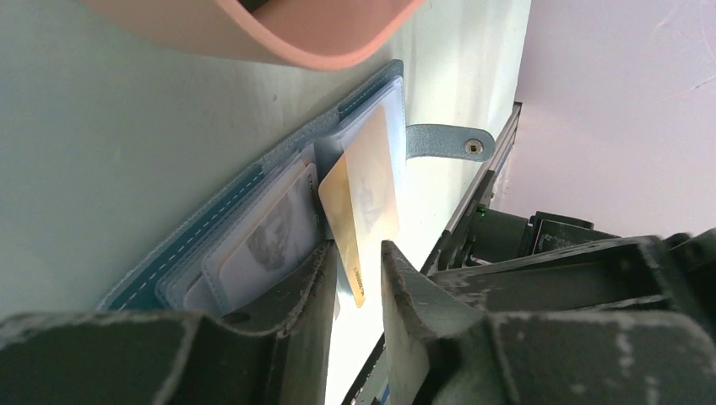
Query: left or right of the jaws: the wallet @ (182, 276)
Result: Left.
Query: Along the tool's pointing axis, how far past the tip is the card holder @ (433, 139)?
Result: Approx. 3.1 in.
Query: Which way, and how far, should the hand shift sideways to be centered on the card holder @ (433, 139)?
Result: Right by 1.7 in.
